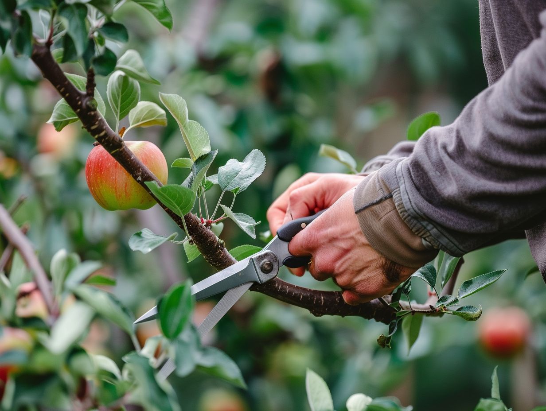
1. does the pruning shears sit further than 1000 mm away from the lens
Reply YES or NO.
NO.
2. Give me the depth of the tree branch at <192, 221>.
705 mm.
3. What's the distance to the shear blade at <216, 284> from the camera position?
748 mm.
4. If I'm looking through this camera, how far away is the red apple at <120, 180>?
742 mm.
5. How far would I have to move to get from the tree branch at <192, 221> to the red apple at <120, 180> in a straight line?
82 mm.
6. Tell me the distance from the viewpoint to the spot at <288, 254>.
790 mm.
